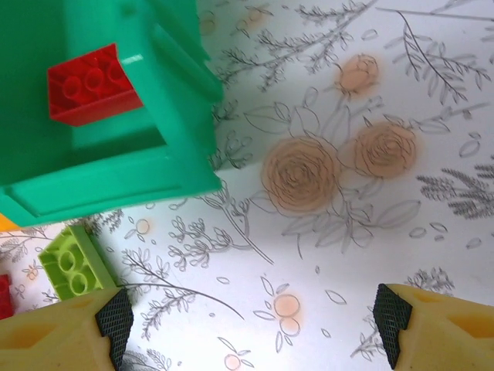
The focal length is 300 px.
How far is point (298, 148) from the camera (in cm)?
15.3
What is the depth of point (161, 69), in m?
0.101
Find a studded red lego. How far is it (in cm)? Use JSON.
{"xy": [93, 83], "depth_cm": 16.7}
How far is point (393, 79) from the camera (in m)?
0.141
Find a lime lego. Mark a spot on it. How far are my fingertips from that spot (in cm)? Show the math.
Where the fingertips would meet: pixel (253, 300), depth ~ 9.3 cm
Lime lego: pixel (74, 260), depth ~ 17.9 cm
Forward = object depth - fingertip depth = 17.9 - 9.3 = 8.6 cm
Right of the fingertips ~ -10.6 cm
Down from the fingertips ~ 0.9 cm
Straight-line distance = sqrt(forward**2 + right**2 + down**2) = sqrt(8.6**2 + (-10.6)**2 + 0.9**2) = 13.7 cm
